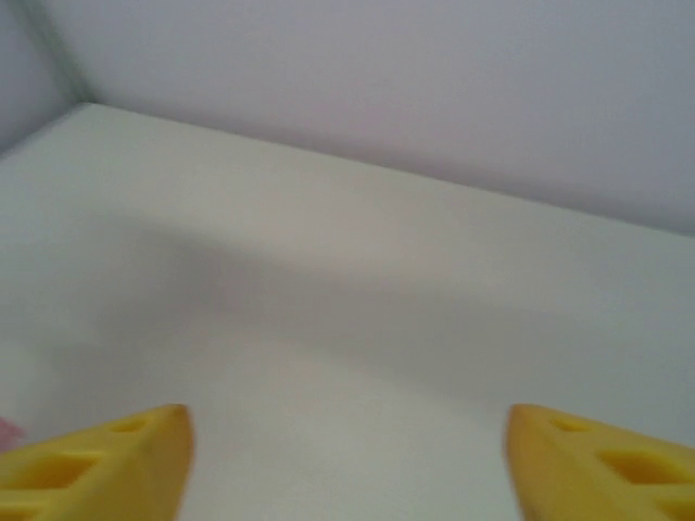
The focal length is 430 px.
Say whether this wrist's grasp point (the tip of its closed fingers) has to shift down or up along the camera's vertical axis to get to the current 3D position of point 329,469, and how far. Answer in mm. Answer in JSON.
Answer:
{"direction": "down", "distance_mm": 131}

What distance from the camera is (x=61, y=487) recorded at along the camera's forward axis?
64 millimetres

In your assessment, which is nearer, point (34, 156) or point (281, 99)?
point (281, 99)

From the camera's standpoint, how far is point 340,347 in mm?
406

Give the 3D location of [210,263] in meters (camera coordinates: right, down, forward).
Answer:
(-0.163, 0.004, 0.495)

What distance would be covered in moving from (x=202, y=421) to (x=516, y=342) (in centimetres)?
29.1

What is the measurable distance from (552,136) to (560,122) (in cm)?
2.0

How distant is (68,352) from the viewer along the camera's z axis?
434mm

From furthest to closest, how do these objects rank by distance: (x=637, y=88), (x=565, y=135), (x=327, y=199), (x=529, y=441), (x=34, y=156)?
(x=34, y=156), (x=327, y=199), (x=565, y=135), (x=637, y=88), (x=529, y=441)

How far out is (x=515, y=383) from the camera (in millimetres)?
365

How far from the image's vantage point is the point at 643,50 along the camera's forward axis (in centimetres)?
37.4

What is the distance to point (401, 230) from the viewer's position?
19.59 inches

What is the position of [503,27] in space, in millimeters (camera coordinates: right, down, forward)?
(150, -227, 411)

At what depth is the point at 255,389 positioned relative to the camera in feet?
1.27

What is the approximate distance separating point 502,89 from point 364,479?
409 mm

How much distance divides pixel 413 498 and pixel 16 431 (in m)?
0.36

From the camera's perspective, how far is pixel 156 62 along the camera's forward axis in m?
0.67

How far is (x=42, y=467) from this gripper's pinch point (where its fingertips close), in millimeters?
57

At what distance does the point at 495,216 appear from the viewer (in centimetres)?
49.5

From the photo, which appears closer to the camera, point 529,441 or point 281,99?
point 529,441

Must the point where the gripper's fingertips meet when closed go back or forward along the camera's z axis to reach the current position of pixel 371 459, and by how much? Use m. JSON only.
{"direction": "forward", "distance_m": 0.243}

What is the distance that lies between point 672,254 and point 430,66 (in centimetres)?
32.4

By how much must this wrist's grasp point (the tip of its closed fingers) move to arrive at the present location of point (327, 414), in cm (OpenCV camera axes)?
(-2.0, 9.8, 27.2)

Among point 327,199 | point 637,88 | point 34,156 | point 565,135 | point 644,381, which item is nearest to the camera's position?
point 644,381

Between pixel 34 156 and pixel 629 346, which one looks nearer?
pixel 629 346

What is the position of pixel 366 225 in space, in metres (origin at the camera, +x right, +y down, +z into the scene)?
(0.020, -0.041, 0.509)

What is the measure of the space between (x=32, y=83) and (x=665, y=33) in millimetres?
889
